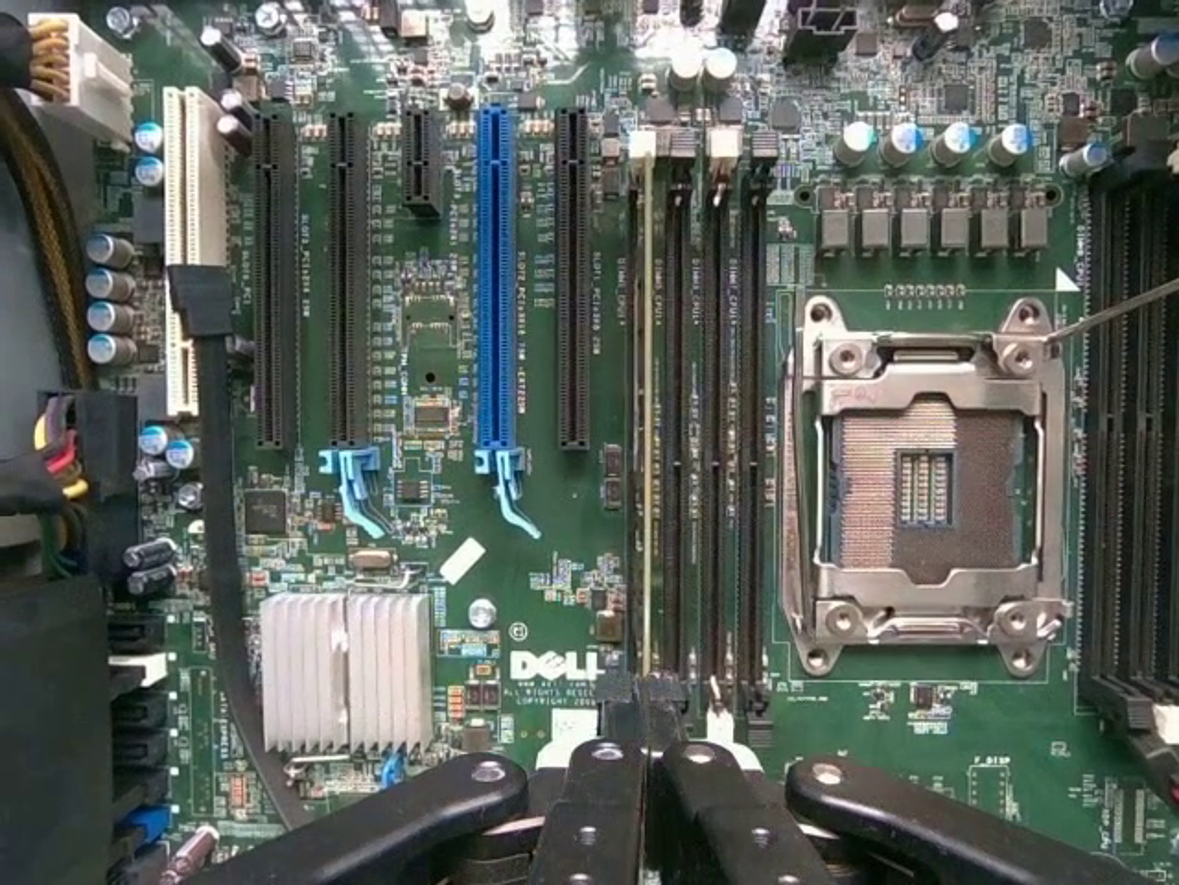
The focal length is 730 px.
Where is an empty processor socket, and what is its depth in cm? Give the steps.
Pixel: (925, 483)
Edges: (925, 332), (925, 644)
Apparent size = 644 - 332 = 312 px
True size ≈ 8.3 cm
Distance = focal length × true size / apparent size = 730 × 8.3 / 312 = 19.4 cm
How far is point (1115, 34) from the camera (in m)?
0.193
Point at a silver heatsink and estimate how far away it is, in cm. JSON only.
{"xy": [345, 670], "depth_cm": 19.6}
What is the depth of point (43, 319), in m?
0.195
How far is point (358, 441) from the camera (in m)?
0.194
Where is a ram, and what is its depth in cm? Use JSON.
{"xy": [643, 408], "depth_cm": 19.3}
